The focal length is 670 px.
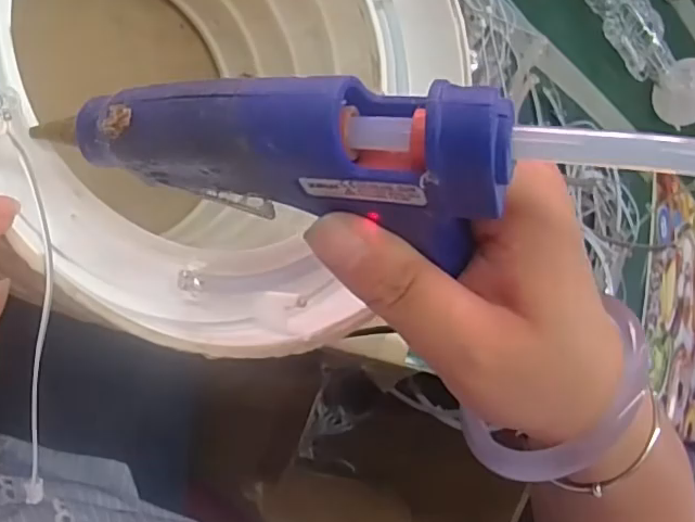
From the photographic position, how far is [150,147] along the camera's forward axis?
0.154 meters

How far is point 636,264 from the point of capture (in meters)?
0.779

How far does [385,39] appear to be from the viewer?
0.279 meters

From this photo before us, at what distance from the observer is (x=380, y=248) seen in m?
0.161

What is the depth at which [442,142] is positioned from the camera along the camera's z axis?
130 millimetres

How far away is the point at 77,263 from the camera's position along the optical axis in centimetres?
19.7

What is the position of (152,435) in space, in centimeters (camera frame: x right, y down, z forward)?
(-16.9, 15.7, 56.4)

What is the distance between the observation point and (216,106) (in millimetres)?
143

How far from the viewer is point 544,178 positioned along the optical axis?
16.7cm

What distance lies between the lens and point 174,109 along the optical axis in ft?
0.481
